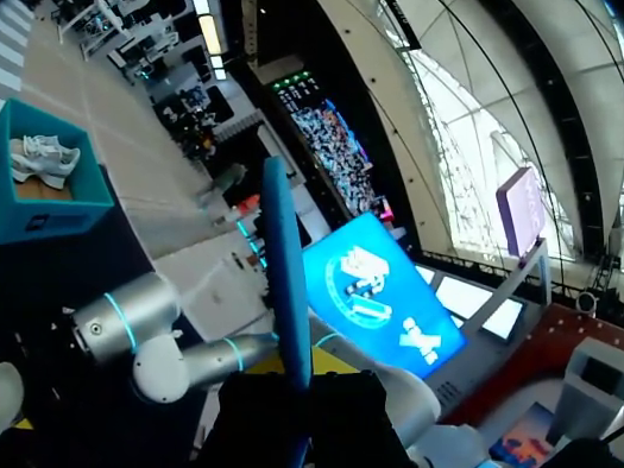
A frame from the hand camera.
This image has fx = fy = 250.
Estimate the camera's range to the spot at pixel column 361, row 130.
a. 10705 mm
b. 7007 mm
b. 7007 mm
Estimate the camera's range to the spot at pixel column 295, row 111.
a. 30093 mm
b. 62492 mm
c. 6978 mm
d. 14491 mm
c. 6978 mm
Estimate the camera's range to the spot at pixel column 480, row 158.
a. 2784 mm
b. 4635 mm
b. 4635 mm
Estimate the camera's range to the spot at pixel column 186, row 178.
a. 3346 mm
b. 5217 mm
b. 5217 mm
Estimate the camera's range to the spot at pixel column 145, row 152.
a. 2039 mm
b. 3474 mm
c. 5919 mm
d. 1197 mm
b. 3474 mm
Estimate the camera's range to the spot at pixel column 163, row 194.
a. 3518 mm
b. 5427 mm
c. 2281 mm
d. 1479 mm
a. 3518 mm
